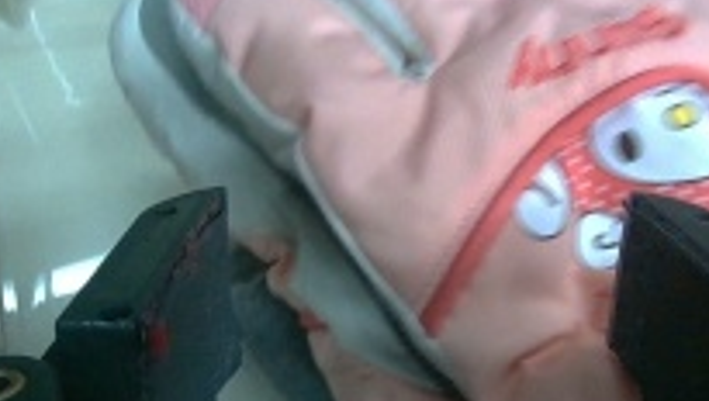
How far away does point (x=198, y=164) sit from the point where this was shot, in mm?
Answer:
142
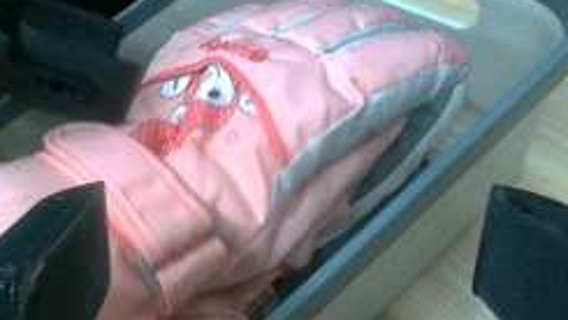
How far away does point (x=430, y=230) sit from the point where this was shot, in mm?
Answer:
204
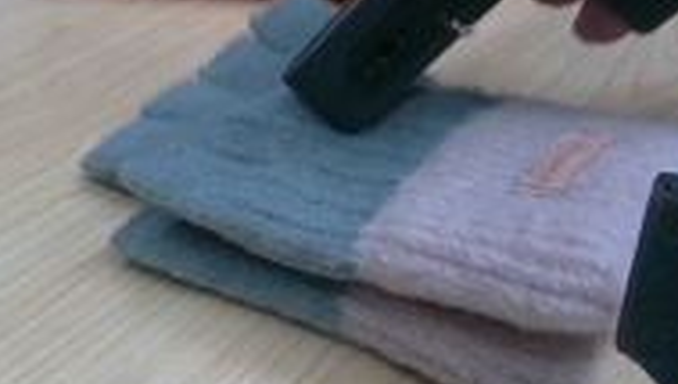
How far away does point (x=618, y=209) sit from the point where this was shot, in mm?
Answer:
157
